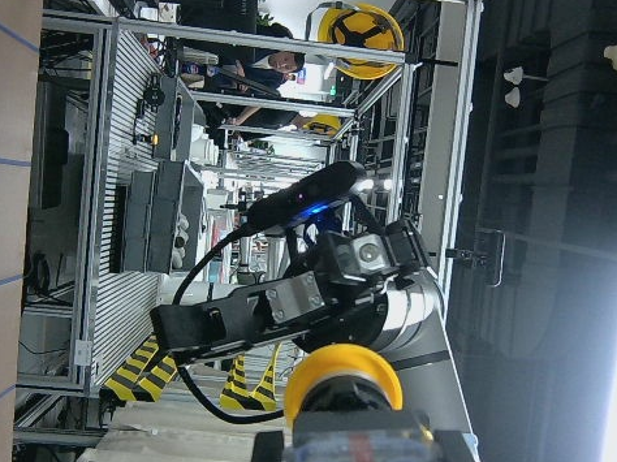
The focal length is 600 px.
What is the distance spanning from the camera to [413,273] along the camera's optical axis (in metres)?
0.359

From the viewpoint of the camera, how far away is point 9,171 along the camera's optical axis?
118.7 cm

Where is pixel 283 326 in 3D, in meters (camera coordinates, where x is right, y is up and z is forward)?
(-0.015, -0.057, 0.358)

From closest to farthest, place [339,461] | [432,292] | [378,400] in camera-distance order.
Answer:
[339,461], [378,400], [432,292]

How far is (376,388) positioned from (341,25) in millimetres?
1995

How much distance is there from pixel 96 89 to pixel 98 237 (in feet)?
1.493

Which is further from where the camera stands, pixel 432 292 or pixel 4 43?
pixel 4 43

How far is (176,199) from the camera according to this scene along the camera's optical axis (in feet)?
6.856

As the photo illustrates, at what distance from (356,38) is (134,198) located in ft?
3.050

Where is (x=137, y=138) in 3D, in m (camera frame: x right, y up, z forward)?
(-0.621, 0.335, 2.205)

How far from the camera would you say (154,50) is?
8.008 ft

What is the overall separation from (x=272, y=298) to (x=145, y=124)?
2075 mm

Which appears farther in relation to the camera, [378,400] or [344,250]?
[344,250]

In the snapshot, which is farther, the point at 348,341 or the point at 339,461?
the point at 348,341

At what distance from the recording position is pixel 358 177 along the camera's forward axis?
14.54 inches

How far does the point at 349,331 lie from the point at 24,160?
111.7 centimetres

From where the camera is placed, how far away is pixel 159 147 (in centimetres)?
248.3

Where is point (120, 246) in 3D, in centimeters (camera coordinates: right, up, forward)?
(-63.1, -5.3, 202.9)

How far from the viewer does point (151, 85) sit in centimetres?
236.8

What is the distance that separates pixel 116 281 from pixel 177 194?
37.4 centimetres

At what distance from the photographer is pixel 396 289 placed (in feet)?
1.114

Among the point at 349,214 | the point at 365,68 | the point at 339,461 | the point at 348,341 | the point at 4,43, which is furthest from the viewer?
the point at 365,68

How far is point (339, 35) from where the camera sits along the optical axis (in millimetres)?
2049
